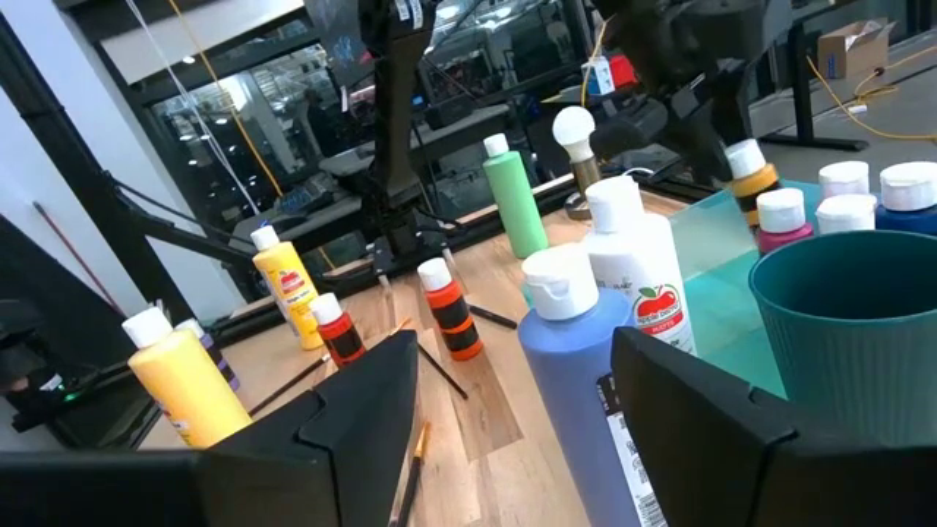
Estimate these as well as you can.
The arm sets a ruler down so it separates the red paint bottle at column 337, row 327 from the small purple bottle at column 574, row 319. Which side of the ruler is the small purple bottle at column 574, row 319 on in the image, right or left?
right
Which image direction, left or right, takes a centred tool away from the yellow bottle at column 173, row 368?
right
With the photo rotated by two full turns, is the red paint bottle at column 337, row 327 to the left or right of the small purple bottle at column 574, row 319?
left
Would the yellow bottle at column 173, row 368 have a smaller row number than the white cap at column 558, row 270 in an image array where row 0 is the top?
no
A person stands opposite the camera, facing it. Is 'reach left from the yellow bottle at column 173, row 368' the right advice for getting the white cap at column 558, row 270?
yes
